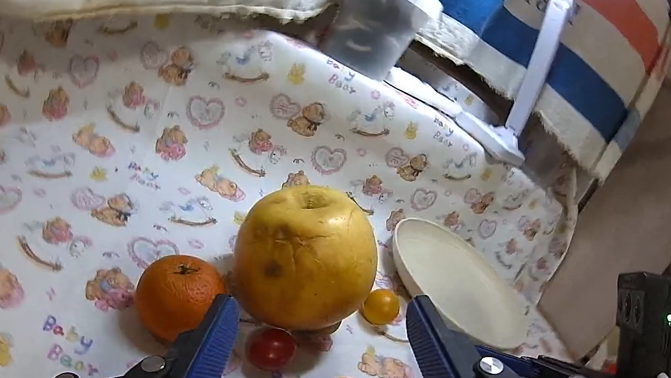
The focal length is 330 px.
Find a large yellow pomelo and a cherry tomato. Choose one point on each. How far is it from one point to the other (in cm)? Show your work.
Large yellow pomelo: at (306, 255), depth ~ 15.9 cm
Cherry tomato: at (270, 347), depth ~ 16.6 cm
Offset across the image ~ 5.6 cm
Depth offset = 16.6 - 15.9 = 0.7 cm
Straight-line distance = sqrt(offset across the image**2 + depth offset**2) = sqrt(5.6**2 + 0.7**2) = 5.6 cm
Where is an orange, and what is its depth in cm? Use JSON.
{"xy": [178, 294], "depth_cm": 14.3}
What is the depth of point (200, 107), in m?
0.27
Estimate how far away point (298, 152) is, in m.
0.32
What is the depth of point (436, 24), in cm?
30.9
